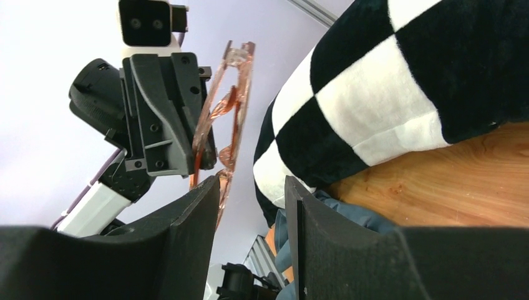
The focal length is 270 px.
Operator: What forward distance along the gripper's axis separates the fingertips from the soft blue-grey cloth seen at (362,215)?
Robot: 11.9 centimeters
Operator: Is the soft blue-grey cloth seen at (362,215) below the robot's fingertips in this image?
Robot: yes
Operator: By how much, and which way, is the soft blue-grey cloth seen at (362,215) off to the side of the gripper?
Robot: right: 17.1 centimeters
